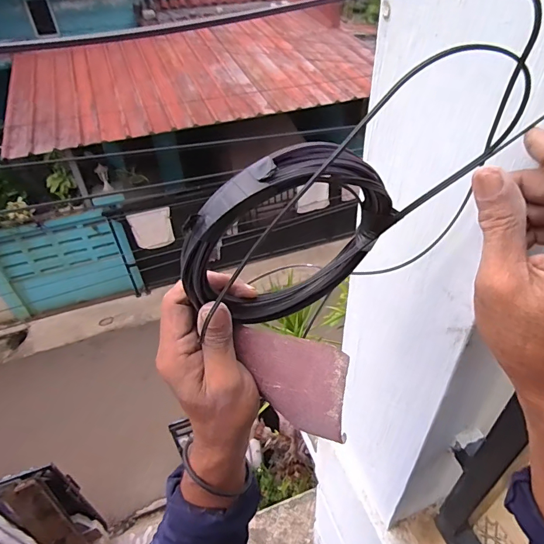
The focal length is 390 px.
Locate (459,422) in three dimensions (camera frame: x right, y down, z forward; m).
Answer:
(0.230, 0.185, 0.484)

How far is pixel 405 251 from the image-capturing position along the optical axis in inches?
15.09

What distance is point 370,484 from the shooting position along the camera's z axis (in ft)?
2.262

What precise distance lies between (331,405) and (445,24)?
28.3 centimetres

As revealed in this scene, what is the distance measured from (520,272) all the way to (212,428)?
9.07 inches

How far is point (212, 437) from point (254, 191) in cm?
19.5

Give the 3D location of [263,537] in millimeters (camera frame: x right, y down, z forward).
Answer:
(-30, 940, 1396)

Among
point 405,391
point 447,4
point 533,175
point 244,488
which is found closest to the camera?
point 533,175

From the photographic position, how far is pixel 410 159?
0.355 meters

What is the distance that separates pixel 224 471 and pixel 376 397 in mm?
318

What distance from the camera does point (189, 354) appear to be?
289 mm

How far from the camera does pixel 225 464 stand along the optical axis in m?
0.320

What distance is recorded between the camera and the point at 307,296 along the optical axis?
0.334 metres

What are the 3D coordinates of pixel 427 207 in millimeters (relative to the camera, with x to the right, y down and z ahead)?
(142, -59, 361)

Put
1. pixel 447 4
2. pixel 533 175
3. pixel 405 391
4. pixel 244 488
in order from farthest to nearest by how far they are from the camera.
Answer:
pixel 405 391, pixel 244 488, pixel 447 4, pixel 533 175

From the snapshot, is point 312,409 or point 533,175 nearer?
point 533,175

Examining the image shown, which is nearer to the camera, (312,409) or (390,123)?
(312,409)

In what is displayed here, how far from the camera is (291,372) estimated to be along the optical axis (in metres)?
0.294

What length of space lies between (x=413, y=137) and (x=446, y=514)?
0.519 metres

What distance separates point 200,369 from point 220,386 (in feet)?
0.065

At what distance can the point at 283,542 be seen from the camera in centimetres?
138.2

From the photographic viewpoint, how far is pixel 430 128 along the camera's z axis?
12.64 inches

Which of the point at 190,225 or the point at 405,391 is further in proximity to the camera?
the point at 405,391
